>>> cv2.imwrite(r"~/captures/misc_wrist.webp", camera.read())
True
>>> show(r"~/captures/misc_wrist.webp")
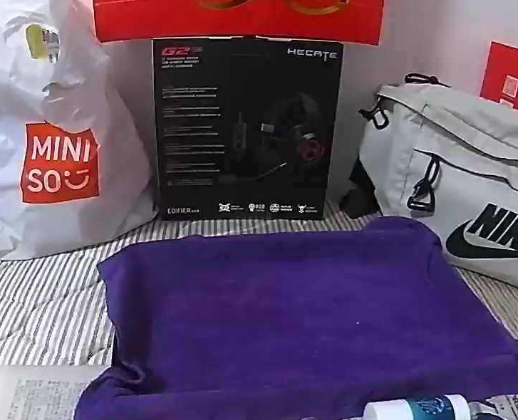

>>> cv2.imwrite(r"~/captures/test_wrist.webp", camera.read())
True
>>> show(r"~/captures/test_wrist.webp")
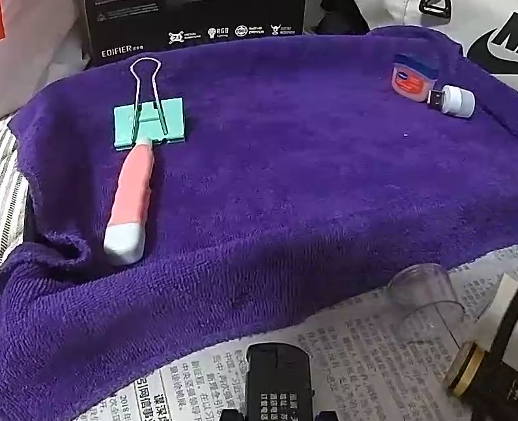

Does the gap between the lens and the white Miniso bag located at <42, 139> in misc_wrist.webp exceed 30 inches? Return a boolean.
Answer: false
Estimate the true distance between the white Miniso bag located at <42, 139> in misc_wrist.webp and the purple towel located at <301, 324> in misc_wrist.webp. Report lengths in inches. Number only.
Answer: 12.7
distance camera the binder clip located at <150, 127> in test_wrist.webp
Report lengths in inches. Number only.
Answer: 9.0
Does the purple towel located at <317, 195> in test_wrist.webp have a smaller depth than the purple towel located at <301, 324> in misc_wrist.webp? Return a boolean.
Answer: true
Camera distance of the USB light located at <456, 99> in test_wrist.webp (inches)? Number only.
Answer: 10.5
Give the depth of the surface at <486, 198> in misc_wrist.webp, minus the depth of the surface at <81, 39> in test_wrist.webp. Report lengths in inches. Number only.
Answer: 4.2
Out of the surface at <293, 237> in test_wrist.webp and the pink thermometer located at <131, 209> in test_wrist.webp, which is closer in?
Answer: surface at <293, 237> in test_wrist.webp
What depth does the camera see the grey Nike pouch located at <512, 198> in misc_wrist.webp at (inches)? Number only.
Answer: 17.3
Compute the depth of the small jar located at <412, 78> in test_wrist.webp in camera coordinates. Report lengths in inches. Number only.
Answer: 11.1
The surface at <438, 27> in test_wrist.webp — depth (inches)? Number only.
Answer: 12.9
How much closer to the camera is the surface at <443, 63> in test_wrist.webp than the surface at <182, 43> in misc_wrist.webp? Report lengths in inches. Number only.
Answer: 5.5
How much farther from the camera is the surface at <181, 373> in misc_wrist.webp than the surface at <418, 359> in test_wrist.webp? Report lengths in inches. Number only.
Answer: 7.5
